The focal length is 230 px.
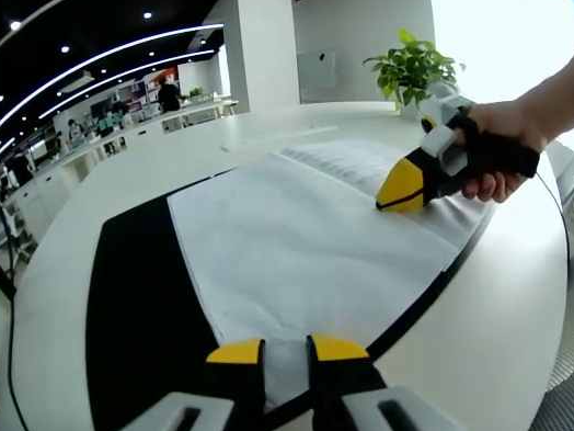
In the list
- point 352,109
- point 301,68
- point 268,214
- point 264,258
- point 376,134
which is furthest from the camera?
point 301,68

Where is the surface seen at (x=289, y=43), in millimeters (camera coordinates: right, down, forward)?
(39, -2243, 2385)

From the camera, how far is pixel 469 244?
169 mm

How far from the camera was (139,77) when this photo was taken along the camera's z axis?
14.844 ft

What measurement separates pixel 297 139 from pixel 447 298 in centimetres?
42.2

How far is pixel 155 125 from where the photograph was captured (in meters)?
1.862

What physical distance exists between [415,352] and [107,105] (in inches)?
244.96

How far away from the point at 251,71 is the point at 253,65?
9.2 cm

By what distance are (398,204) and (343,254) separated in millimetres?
78

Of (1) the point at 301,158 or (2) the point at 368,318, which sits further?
(1) the point at 301,158

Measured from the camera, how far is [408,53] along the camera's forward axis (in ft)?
1.987

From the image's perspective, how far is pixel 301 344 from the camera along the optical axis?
114 mm

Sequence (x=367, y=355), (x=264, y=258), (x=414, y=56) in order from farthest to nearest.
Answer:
(x=414, y=56) > (x=264, y=258) > (x=367, y=355)

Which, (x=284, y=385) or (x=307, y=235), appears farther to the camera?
(x=307, y=235)

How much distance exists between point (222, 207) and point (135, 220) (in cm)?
12.8

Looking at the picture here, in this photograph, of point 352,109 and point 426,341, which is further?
point 352,109

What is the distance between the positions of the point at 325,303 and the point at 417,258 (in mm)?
81

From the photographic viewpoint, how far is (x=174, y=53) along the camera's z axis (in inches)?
181.89

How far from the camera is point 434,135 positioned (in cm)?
17.0

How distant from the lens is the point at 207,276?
0.542ft

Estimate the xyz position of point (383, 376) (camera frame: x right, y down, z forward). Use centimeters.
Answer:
(5.3, 8.5, 9.4)

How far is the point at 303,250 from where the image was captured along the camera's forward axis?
0.177 m

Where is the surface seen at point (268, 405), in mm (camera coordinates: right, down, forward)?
(-9, 94, 86)
